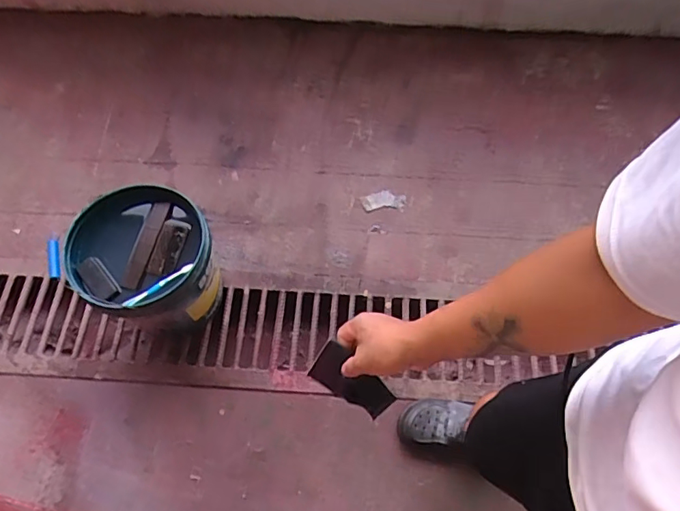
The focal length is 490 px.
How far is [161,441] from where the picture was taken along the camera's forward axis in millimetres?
1252

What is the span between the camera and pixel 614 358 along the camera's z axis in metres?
0.51

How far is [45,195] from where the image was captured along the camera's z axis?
1668 millimetres

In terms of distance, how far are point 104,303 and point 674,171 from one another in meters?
1.04

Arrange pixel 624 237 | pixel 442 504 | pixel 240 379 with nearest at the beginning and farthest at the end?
pixel 624 237
pixel 442 504
pixel 240 379

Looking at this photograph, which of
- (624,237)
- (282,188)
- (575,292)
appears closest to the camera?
(624,237)

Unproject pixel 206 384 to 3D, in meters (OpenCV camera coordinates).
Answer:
(-0.355, 0.344, 1.313)

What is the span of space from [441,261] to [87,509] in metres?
1.12

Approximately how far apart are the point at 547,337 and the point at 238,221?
1232 mm

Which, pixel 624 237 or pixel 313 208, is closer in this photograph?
pixel 624 237

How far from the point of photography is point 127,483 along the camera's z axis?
4.013 feet

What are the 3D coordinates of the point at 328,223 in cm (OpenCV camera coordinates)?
(-3.7, -9.9, 154.4)

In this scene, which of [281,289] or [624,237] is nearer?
[624,237]

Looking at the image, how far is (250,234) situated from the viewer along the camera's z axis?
153.4cm

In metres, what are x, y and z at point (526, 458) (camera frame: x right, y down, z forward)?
(0.248, 0.269, 0.655)

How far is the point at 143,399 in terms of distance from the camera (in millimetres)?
1292

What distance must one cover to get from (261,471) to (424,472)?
1.319ft

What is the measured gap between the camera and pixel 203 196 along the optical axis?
162.2 centimetres

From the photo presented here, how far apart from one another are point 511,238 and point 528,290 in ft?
3.56

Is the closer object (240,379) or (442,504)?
(442,504)

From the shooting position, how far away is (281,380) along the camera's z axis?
1.31m

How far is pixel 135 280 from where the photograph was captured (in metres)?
1.18

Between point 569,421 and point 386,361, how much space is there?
203mm
